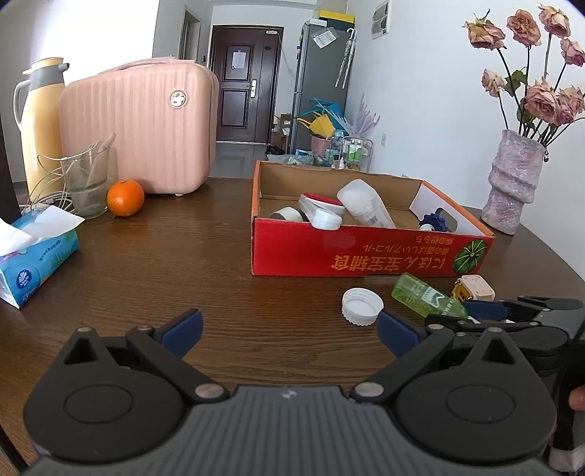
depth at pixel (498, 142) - 28.9 inches.
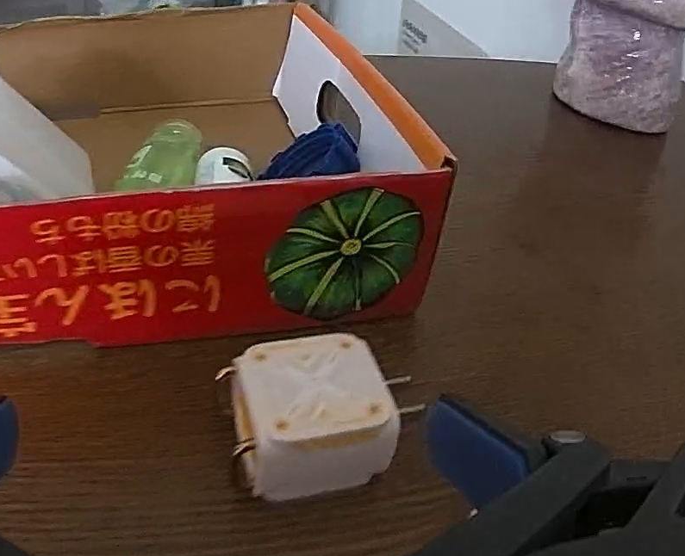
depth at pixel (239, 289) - 9.0 inches.
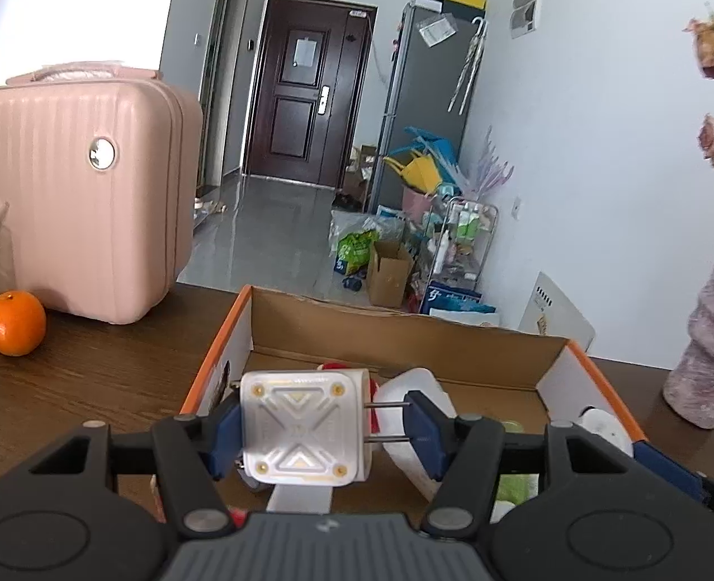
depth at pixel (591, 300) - 42.1 inches.
